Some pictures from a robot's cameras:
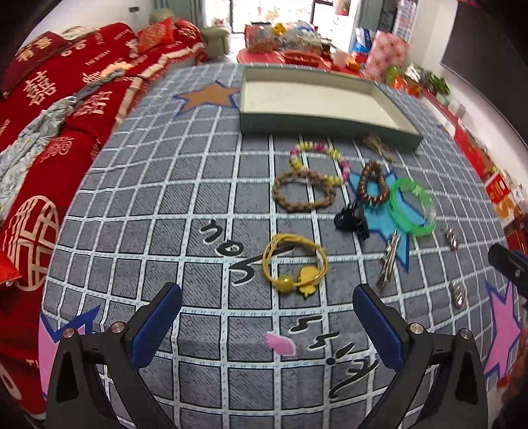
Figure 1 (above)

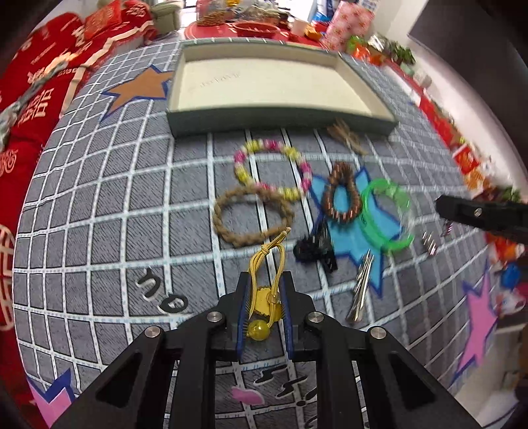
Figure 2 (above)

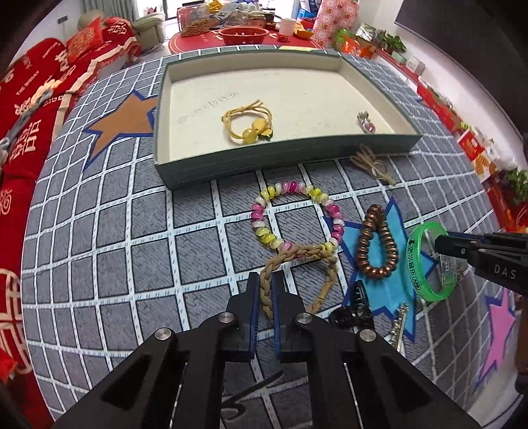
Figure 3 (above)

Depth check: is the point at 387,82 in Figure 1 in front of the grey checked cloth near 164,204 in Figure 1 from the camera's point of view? No.
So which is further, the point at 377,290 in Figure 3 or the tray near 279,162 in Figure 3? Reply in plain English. It's the tray near 279,162 in Figure 3.
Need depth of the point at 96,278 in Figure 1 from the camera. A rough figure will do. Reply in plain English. About 0.15 m.
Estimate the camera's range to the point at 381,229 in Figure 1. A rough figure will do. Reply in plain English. The point at 381,229 in Figure 1 sits about 0.18 m away.
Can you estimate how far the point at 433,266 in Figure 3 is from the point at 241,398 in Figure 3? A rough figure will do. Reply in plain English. Estimated: 0.21 m.
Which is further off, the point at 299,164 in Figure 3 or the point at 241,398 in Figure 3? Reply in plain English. The point at 299,164 in Figure 3, by depth.
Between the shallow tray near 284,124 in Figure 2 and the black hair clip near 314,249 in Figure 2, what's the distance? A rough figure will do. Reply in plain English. Just about 0.14 m.
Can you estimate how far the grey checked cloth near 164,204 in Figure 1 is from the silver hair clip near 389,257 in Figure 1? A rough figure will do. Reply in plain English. Roughly 0.23 m.
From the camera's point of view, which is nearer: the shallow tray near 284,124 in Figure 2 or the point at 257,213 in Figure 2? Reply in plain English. The point at 257,213 in Figure 2 is the nearer one.
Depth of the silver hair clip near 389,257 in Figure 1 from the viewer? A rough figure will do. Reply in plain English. 0.17 m, roughly.
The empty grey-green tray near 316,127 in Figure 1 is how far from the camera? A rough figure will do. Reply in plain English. Somewhere near 0.23 m.
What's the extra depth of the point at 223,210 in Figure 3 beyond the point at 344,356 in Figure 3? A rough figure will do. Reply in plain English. 0.09 m farther.
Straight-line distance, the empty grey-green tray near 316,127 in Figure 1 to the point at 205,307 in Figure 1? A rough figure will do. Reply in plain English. Approximately 0.24 m.
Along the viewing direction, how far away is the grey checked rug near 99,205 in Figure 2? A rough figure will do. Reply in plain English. The camera is 0.14 m from the grey checked rug near 99,205 in Figure 2.
